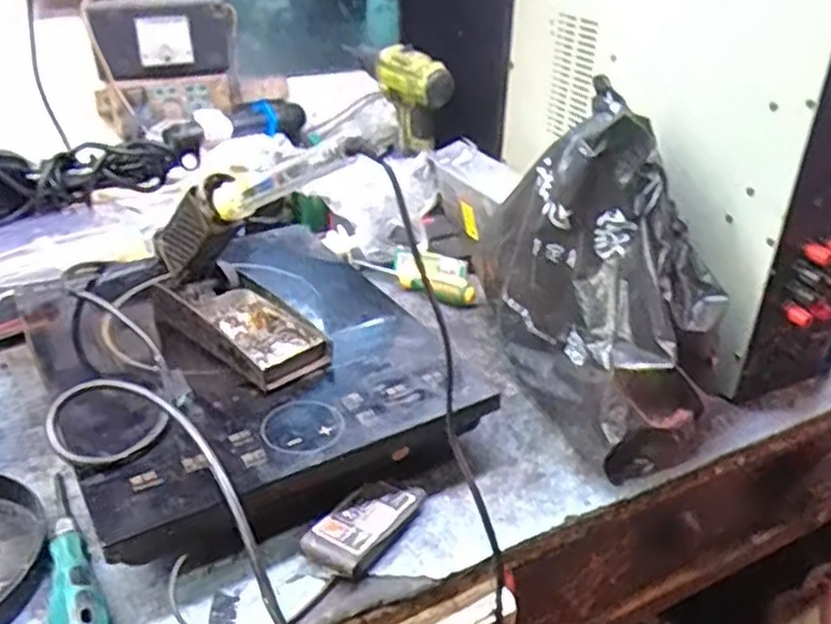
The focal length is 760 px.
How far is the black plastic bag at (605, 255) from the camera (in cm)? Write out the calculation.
Edge pixels: (541, 155), (676, 460)
Real span ≈ 28.7 cm
Span in the image = √((676 − 541)² + (460 − 155)²) = 334 px
Distance from the camera = focal length × real span ÷ span in the image = 760 × 28.7 ÷ 334 = 65.3 cm
